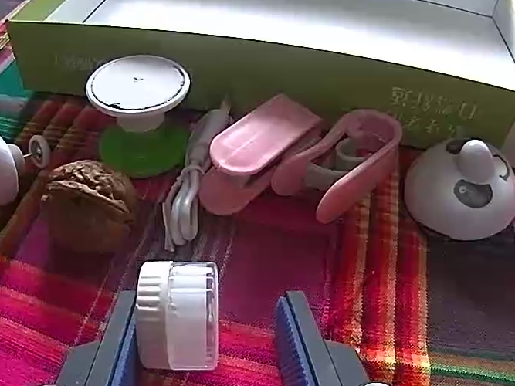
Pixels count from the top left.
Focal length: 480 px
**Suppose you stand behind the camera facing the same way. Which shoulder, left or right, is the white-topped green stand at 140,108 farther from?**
right

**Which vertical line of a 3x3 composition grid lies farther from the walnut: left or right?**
right

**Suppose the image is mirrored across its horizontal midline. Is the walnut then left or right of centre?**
left

